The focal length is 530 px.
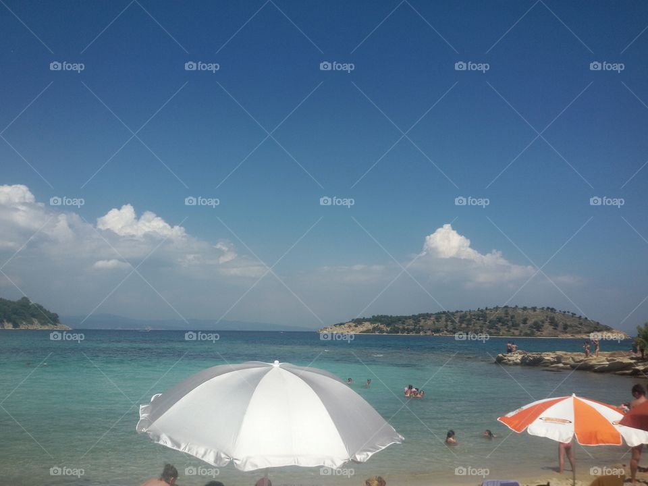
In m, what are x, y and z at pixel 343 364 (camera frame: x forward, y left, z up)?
(51.16, -1.87, -11.82)

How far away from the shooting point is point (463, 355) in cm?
7394

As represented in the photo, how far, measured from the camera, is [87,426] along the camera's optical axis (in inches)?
722

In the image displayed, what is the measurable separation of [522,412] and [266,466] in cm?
516

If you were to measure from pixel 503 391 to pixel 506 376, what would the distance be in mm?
11139

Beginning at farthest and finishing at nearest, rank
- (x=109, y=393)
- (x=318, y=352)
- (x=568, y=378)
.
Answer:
(x=318, y=352), (x=568, y=378), (x=109, y=393)

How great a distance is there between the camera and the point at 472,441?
55.5 feet

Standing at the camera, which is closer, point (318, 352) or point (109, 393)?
point (109, 393)

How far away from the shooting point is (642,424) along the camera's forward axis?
7.25 m

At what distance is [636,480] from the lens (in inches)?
412

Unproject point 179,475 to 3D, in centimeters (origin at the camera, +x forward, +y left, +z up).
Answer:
(1238, 340, -546)

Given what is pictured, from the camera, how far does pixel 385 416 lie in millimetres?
21469

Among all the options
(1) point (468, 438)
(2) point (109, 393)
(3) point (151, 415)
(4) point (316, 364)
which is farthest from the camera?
(4) point (316, 364)

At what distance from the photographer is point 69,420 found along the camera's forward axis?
769 inches

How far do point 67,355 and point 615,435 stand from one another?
57.5 m

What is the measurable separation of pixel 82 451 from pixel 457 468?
33.9ft

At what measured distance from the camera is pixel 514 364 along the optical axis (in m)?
54.6

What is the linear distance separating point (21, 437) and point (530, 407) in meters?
15.4

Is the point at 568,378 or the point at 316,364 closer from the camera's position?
the point at 568,378

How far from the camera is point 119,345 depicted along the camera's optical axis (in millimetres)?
78125

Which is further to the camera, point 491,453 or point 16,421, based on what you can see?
point 16,421

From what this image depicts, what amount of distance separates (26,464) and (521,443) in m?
14.2

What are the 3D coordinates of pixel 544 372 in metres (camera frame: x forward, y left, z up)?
(45.66, -19.09, -11.20)
